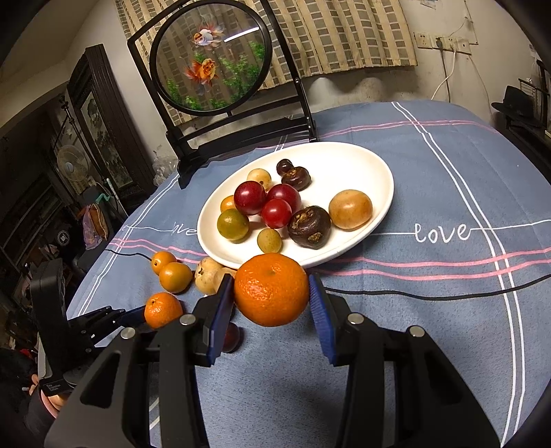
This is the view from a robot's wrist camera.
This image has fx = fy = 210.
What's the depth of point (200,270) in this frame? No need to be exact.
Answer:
Approximately 22 cm.
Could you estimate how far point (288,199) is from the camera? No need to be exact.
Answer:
I'd estimate 24 cm.
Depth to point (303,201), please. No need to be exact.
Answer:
Close to 28 cm.
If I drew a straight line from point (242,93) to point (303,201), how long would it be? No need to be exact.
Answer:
Around 31 cm.
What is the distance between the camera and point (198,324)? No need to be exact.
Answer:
That's 7 cm.
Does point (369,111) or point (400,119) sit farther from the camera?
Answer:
It's point (369,111).
